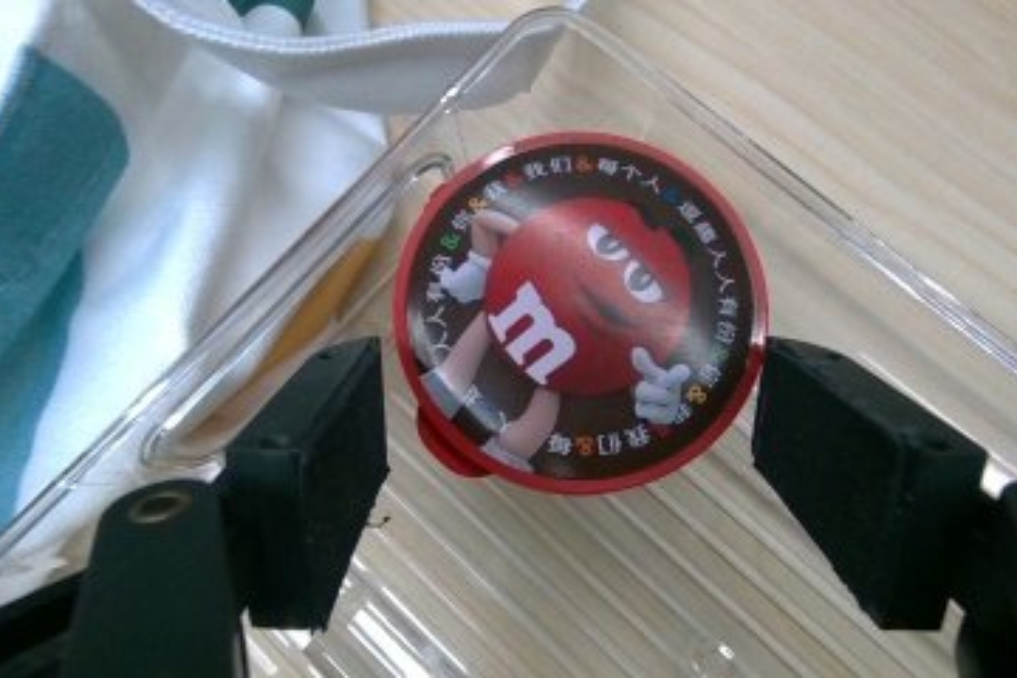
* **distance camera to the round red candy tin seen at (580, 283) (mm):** 85
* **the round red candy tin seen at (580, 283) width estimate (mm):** 51
